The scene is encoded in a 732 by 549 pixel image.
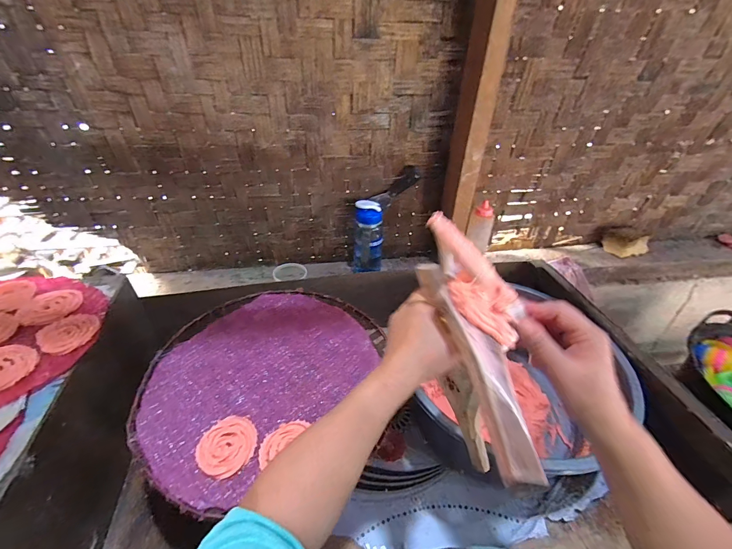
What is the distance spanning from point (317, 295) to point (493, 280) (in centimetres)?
42.6

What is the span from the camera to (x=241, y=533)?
0.253m

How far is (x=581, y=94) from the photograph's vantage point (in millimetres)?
774

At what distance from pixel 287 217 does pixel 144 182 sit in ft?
1.029

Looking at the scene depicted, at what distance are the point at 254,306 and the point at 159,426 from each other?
0.245m

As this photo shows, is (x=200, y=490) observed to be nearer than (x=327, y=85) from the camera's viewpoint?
Yes

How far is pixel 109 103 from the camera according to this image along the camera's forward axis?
0.641 meters

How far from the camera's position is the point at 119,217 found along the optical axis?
802 mm

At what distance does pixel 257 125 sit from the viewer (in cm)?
69.2

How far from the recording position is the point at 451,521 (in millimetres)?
560

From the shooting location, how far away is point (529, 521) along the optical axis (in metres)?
0.565

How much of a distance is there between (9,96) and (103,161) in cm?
16.2

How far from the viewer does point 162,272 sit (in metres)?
0.909

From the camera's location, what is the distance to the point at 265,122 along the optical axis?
69.0 cm

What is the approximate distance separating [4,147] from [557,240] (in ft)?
4.573

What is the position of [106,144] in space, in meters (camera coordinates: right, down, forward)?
(-0.530, -0.266, 0.691)

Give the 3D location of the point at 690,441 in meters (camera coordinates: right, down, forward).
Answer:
(0.502, 0.258, 0.524)

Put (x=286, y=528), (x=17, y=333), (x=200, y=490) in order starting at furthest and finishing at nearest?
(x=17, y=333)
(x=200, y=490)
(x=286, y=528)

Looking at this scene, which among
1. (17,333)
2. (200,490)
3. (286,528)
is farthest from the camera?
(17,333)

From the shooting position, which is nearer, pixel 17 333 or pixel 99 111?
pixel 17 333

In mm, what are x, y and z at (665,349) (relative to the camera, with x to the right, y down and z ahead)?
(1012, 253, 1147)

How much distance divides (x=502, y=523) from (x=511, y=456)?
470mm

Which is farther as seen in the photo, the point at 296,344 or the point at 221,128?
the point at 221,128
